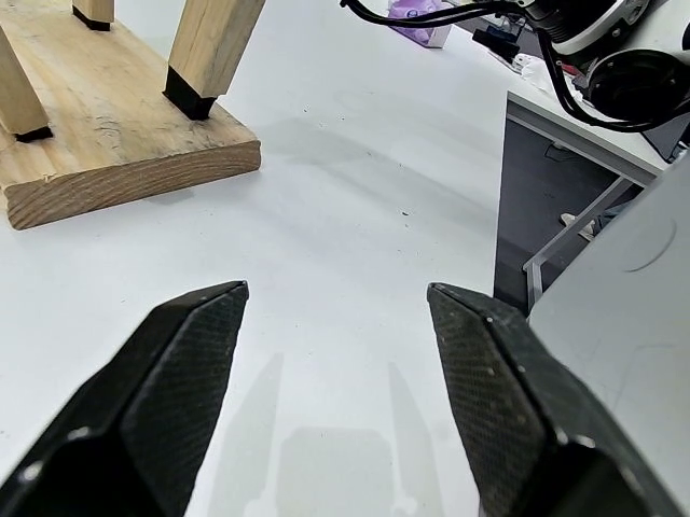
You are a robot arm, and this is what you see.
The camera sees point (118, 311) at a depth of 140 millimetres.
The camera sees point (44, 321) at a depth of 128 millimetres.
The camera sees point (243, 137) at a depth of 218 millimetres.
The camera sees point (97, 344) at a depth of 130 millimetres.
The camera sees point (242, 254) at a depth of 183 millimetres.
